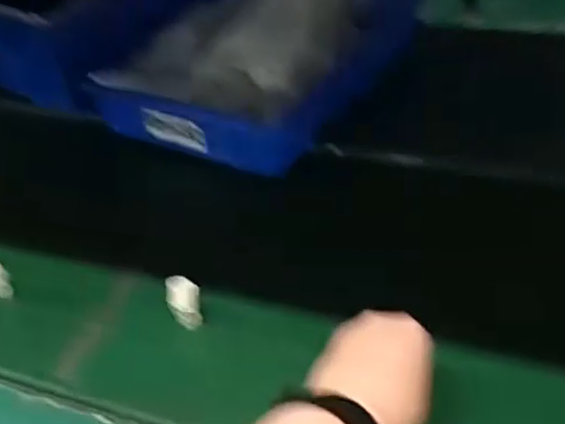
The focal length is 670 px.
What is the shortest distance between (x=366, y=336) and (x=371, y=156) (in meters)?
0.44

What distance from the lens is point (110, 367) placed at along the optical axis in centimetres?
56.8

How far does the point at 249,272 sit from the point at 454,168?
285 mm

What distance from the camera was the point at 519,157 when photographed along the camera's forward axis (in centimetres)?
81.5

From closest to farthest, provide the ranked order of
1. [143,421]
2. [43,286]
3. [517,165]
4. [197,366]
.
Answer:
[143,421]
[197,366]
[43,286]
[517,165]

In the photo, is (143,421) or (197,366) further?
(197,366)

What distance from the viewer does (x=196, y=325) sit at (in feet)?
1.95

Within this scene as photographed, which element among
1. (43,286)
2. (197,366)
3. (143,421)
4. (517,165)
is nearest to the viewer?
(143,421)

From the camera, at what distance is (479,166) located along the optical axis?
2.707 ft

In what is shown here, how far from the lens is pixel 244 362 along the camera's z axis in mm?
598

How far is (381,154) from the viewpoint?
2.806 feet

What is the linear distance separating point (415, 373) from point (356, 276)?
41.8cm

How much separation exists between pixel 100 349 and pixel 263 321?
14.4 centimetres

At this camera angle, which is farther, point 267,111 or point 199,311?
point 267,111

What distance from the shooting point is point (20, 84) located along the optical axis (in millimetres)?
1000

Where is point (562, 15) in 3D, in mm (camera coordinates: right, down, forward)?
(879, -618, 2139)

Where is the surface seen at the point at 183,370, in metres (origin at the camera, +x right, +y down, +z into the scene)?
(-0.086, 0.137, 0.582)

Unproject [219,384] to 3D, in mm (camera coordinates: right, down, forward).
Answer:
(-55, 151, 588)

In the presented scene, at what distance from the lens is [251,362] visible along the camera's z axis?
23.61 inches

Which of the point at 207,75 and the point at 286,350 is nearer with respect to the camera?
the point at 286,350

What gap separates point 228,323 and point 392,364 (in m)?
0.20

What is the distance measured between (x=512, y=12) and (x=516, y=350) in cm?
167.2

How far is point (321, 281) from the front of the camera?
33.83 inches
